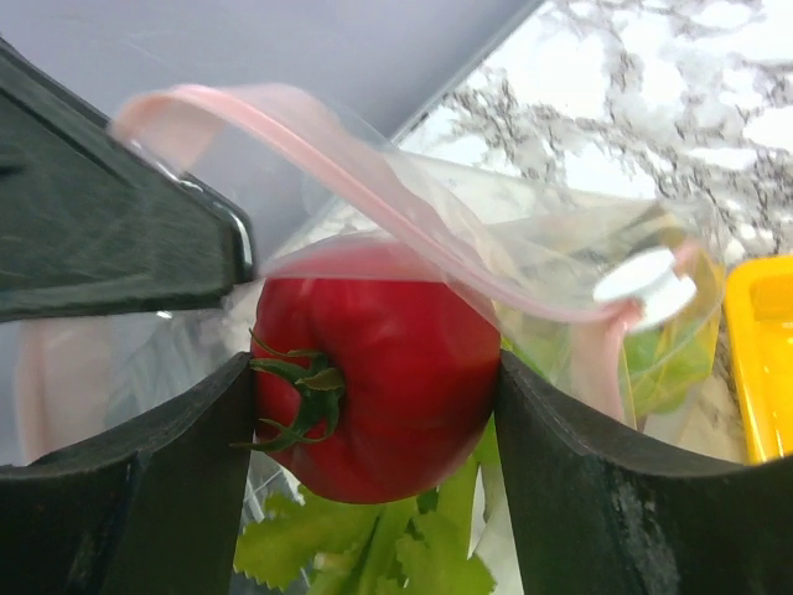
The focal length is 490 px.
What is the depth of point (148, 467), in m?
0.07
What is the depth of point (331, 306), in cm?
11.5
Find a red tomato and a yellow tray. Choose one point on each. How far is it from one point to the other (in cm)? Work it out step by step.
Red tomato: at (414, 352), depth ≈ 11.4 cm
Yellow tray: at (758, 303), depth ≈ 26.5 cm
Difference in the image plane ≈ 19.5 cm
Depth difference = 26.5 - 11.4 = 15.1 cm
Total distance = sqrt(difference in the image plane^2 + depth difference^2) = sqrt(19.5^2 + 15.1^2) = 24.7 cm
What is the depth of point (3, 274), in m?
0.07
